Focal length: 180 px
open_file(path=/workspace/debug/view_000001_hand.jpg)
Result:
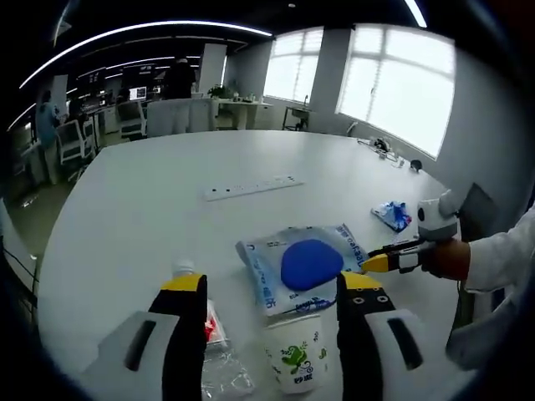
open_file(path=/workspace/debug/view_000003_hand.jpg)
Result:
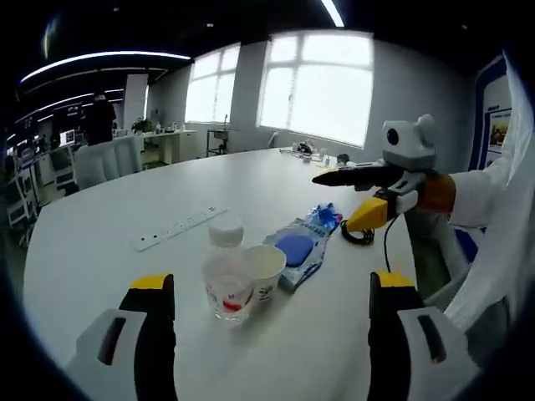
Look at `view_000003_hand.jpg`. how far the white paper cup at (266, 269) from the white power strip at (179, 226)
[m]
My estimate is 0.29m.
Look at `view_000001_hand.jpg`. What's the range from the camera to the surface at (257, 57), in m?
About 3.87m from the camera.
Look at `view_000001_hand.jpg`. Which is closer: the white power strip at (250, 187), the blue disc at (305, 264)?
Should be the blue disc.
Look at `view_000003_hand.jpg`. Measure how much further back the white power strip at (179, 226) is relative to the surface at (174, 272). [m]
Close to 0.13m.
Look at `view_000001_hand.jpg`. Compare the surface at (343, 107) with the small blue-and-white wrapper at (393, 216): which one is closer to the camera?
The small blue-and-white wrapper at (393, 216).
